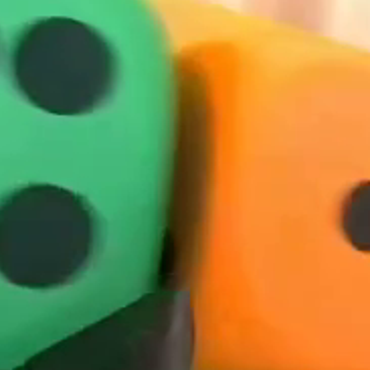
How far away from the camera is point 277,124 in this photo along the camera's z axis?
0.138m

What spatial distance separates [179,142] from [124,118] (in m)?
0.026

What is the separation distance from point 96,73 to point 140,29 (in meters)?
0.014

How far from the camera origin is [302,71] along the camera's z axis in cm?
14.3

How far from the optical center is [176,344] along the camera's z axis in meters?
0.097

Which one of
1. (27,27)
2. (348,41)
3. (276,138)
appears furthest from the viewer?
(348,41)

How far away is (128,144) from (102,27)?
0.069ft

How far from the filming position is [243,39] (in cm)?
14.8

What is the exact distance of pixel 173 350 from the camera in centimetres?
9.6

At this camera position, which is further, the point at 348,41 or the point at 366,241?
the point at 348,41

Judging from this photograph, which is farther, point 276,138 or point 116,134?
point 276,138

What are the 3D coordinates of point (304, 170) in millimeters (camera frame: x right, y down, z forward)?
(26, -3, 139)

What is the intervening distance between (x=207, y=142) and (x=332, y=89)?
0.103 ft

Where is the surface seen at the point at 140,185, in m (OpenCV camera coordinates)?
(-0.007, 0.000, 0.118)

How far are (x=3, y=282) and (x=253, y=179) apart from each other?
0.051 meters

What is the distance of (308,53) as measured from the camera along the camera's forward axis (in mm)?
145

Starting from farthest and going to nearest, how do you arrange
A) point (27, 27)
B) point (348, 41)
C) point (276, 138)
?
point (348, 41), point (276, 138), point (27, 27)

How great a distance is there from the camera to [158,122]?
0.123m

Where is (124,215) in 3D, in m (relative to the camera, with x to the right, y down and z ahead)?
(-0.010, 0.005, 0.116)

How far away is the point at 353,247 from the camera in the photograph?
141 millimetres

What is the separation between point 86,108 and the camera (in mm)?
116

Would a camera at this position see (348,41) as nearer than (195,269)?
No

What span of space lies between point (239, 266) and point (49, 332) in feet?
0.129
